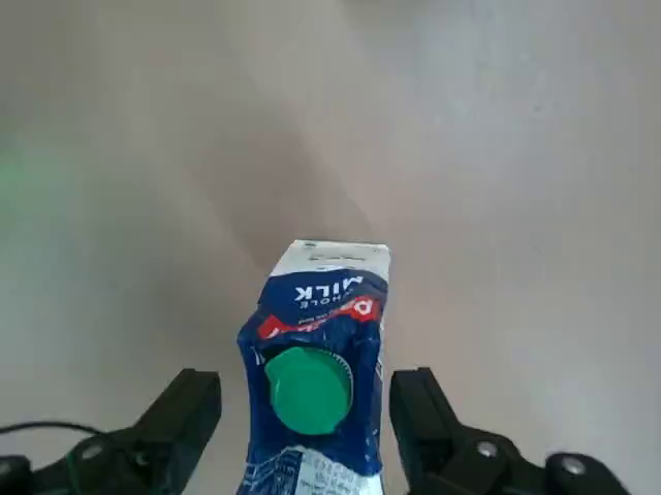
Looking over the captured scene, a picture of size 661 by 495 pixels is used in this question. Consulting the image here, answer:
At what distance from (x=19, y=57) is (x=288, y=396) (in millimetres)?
340

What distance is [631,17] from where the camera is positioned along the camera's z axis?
268 millimetres

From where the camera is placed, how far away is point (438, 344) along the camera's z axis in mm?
346

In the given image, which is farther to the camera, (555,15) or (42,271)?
(42,271)

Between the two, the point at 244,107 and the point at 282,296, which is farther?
the point at 244,107

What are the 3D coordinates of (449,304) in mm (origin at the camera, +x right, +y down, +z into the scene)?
(97, 44, 335)

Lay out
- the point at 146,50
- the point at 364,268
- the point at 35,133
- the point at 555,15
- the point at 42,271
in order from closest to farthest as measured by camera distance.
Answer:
1. the point at 364,268
2. the point at 555,15
3. the point at 146,50
4. the point at 35,133
5. the point at 42,271

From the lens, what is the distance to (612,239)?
0.309m

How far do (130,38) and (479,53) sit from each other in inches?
10.07

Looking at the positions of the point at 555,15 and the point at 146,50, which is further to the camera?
the point at 146,50

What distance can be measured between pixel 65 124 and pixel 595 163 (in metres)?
0.412

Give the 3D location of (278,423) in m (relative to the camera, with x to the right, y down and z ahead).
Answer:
(-0.022, 0.068, 0.158)

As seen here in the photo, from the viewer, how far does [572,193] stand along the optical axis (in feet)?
0.990

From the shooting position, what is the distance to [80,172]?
32.7 cm

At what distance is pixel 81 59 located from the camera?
302mm

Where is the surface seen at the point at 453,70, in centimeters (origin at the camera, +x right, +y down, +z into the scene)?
(8.6, -13.0, 28.5)

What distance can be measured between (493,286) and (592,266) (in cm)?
7.8

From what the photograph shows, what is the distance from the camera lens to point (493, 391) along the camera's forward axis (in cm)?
35.5

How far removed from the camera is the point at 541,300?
0.328 metres

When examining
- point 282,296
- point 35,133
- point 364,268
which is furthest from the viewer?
point 35,133

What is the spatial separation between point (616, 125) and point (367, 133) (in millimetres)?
180

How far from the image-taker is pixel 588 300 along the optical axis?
0.325 m

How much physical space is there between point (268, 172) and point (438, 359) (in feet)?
0.707
